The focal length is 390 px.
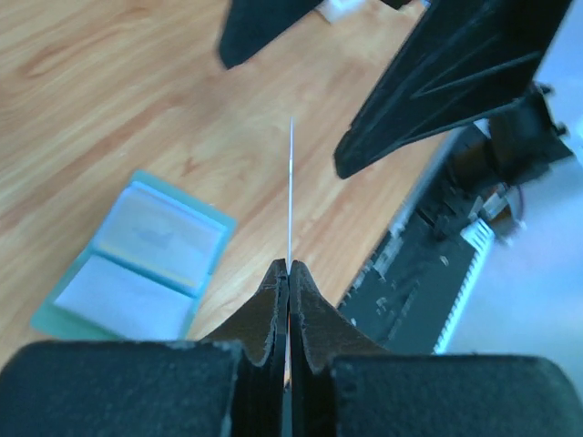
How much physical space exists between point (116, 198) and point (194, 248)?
81 millimetres

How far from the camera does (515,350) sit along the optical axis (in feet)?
1.560

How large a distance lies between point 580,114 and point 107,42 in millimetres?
474

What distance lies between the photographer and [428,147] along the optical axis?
538 millimetres

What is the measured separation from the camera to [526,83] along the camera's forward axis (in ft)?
0.480

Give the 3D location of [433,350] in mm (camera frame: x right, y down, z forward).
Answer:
(154, 143, 425)

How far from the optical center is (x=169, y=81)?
0.404 m

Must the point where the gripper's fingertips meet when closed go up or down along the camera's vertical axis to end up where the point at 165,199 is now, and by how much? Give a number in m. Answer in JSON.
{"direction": "up", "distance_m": 0.036}

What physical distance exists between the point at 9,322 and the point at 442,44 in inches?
12.96

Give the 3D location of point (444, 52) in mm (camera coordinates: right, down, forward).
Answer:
(47, -52, 122)

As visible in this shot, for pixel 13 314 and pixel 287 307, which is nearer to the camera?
pixel 287 307

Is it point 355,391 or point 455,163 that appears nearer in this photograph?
point 355,391

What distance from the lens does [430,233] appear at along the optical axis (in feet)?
1.578

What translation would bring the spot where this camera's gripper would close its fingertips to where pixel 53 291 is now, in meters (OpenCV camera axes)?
(-0.170, 0.034, 0.132)

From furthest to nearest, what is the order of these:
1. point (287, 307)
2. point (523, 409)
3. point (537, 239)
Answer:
point (537, 239), point (287, 307), point (523, 409)

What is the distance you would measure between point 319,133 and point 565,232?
42.7 centimetres

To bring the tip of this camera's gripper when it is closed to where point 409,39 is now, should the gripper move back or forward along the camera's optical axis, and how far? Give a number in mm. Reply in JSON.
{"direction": "back", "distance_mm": 26}

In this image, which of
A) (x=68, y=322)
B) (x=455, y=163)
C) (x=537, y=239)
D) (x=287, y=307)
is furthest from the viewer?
(x=537, y=239)

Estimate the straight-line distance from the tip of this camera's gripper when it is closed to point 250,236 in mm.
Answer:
241

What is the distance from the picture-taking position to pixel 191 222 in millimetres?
355

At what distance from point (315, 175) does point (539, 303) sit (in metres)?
0.356

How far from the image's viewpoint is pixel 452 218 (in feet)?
1.635

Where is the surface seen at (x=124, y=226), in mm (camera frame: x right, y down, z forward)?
(-140, 6, 328)

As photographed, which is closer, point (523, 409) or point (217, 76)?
point (523, 409)

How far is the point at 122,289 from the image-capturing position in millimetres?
308

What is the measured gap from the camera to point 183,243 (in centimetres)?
34.4

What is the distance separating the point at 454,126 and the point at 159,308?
25.9 centimetres
